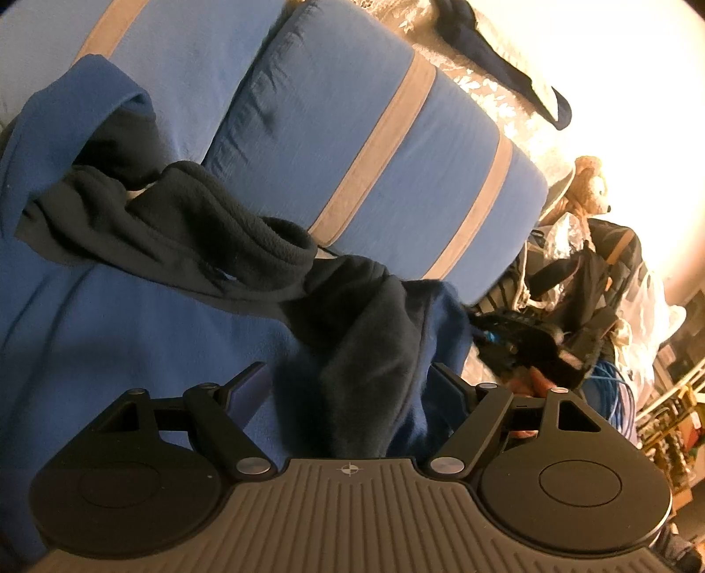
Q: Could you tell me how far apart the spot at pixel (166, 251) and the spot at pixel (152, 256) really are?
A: approximately 0.013 metres
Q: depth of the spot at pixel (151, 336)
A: approximately 0.213 metres
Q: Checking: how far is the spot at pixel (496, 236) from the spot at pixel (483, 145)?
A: approximately 0.178 metres
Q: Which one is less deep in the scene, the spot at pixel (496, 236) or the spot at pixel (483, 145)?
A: the spot at pixel (483, 145)
